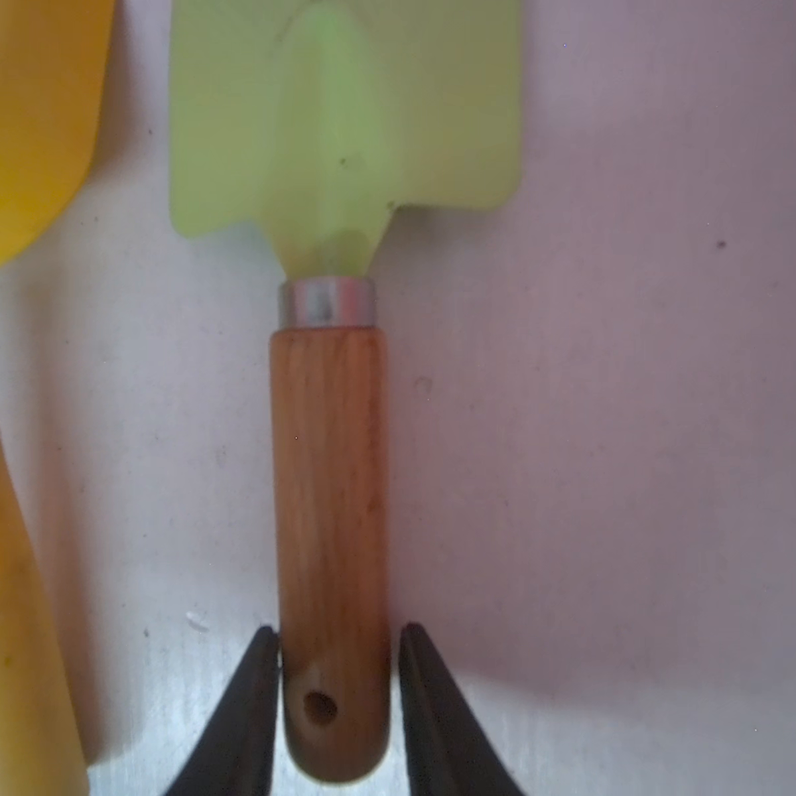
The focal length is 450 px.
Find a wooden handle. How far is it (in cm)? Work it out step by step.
Position in the image: (332, 483)
Edges: (276, 531), (387, 528)
Size in the image = √((387 − 276)² + (531 − 528)²) = 111 px
Physical size ≈ 2.1 cm
Distance from the camera = focal length × physical size ÷ size in the image = 450 × 2.1 ÷ 111 = 8.5 cm
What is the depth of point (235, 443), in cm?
10.5
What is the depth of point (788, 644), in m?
0.087
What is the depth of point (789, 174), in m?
0.083
